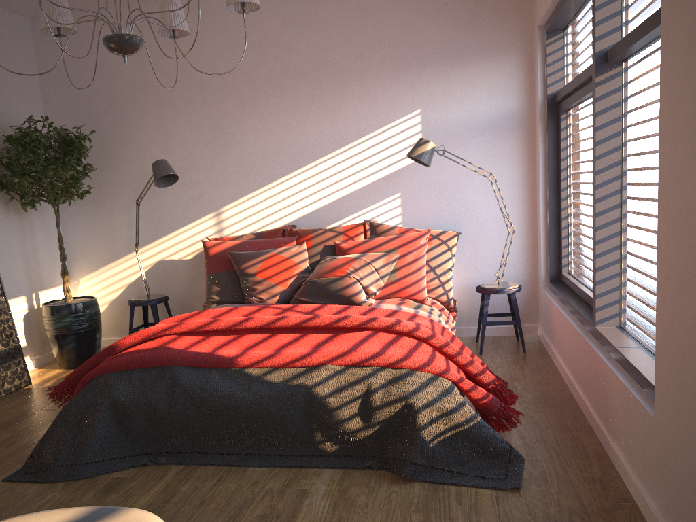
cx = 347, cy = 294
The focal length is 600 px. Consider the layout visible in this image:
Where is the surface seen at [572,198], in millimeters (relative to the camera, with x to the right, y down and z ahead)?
(1583, -677, 4242)

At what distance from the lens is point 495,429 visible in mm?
2931

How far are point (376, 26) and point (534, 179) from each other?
1723 mm

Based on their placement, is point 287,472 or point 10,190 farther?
point 10,190

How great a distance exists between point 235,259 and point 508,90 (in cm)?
247

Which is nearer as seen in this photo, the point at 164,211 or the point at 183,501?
the point at 183,501

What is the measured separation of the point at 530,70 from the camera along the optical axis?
459 cm

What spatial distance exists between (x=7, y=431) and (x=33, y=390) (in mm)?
851

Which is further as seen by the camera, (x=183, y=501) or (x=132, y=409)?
(x=132, y=409)

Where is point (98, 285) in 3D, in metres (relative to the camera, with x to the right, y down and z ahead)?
(-2.29, -0.08, 5.51)

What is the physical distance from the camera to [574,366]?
3522 mm

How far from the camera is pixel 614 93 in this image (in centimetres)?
296

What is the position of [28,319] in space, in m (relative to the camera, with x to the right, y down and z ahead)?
(-2.65, 0.21, 4.99)

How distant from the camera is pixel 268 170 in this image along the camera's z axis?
199 inches

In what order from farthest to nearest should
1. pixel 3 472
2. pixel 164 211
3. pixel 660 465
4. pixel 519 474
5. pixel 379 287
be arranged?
pixel 164 211 → pixel 379 287 → pixel 3 472 → pixel 519 474 → pixel 660 465

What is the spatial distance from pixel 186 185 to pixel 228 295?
129 cm

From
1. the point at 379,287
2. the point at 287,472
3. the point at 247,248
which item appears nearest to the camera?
the point at 287,472

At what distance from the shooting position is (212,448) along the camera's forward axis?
3.00 m

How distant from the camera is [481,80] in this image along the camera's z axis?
4663 mm

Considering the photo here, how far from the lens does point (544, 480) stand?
8.44 feet

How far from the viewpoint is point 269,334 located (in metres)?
3.23

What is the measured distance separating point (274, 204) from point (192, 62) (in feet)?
4.45

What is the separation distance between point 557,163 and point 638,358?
2.24m
